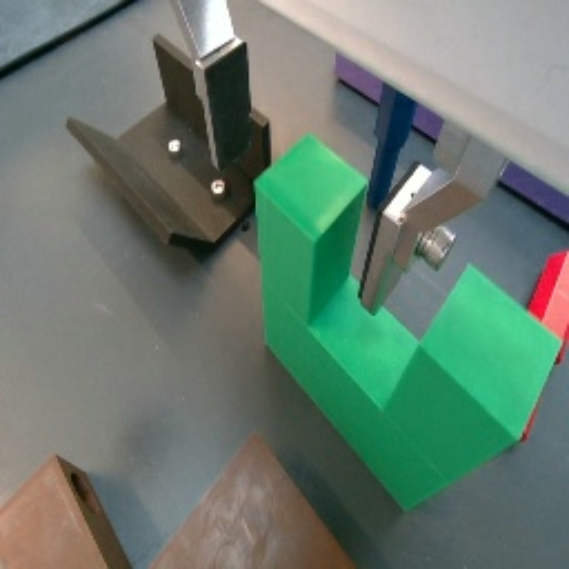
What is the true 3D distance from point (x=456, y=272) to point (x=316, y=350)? 12.8 cm.
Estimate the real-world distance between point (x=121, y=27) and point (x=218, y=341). 30.7 cm.
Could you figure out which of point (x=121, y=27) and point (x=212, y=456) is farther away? Point (x=121, y=27).
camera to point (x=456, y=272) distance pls 23.0 cm.
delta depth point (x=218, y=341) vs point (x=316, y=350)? 5.3 cm.
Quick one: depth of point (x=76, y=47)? 34.9 cm.
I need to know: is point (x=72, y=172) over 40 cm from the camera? No.
